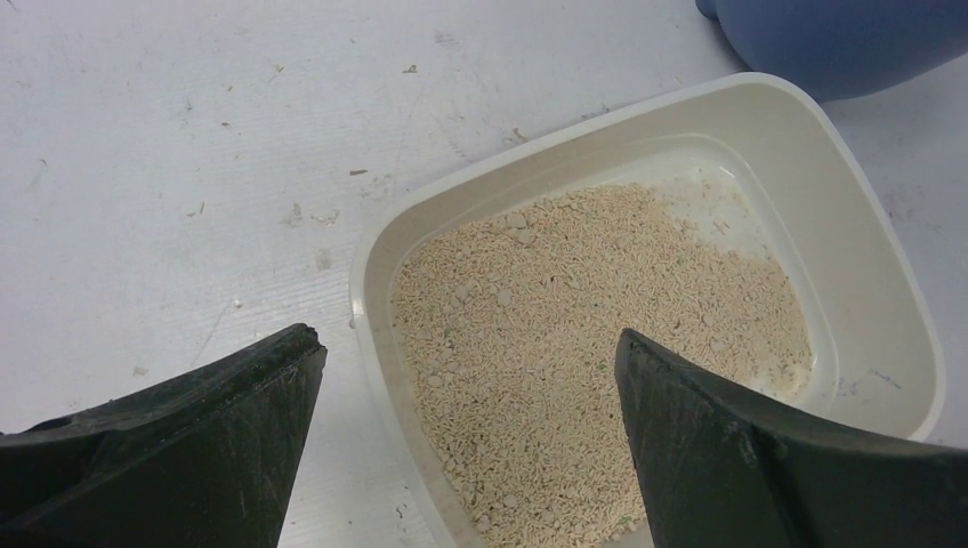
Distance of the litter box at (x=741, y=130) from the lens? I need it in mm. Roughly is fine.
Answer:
The litter box lies at roughly 380 mm from the camera.
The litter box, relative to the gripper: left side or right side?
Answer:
With respect to the fingers, the litter box is located on the right.
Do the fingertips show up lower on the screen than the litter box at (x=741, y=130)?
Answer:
Yes.
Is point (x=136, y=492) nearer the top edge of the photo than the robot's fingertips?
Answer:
No.
